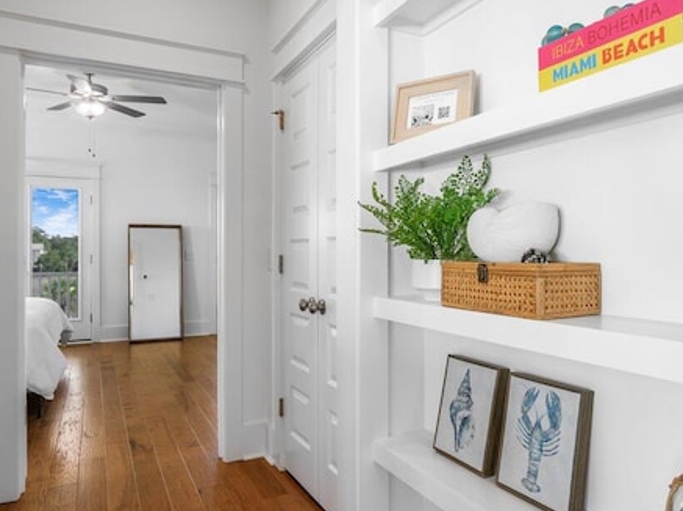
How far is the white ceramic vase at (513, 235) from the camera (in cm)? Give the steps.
Endpoints: (466, 239), (560, 223)
True size ≈ 19.2 cm
Size in the image = √((560 - 466)² + (239 - 223)²) = 95 px
Focal length ≈ 530 px
Depth = focal length · true size / size in the image = 530 · 19.2 / 95 = 107.1 cm
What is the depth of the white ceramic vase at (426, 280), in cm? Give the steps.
Endpoints: (429, 259), (429, 301)
True size ≈ 10.8 cm
Size in the image = 301 - 259 = 42 px
Depth = focal length · true size / size in the image = 530 · 10.8 / 42 = 136.3 cm
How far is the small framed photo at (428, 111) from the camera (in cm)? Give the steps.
Endpoints: (391, 115), (476, 96)
True size ≈ 21.9 cm
Size in the image = √((476 - 391)² + (115 - 96)²) = 87 px
Depth = focal length · true size / size in the image = 530 · 21.9 / 87 = 133.4 cm
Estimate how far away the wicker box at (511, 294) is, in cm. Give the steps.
Endpoints: (441, 290), (601, 291)
True size ≈ 30.1 cm
Size in the image = √((601 - 441)² + (291 - 290)²) = 160 px
Depth = focal length · true size / size in the image = 530 · 30.1 / 160 = 99.7 cm
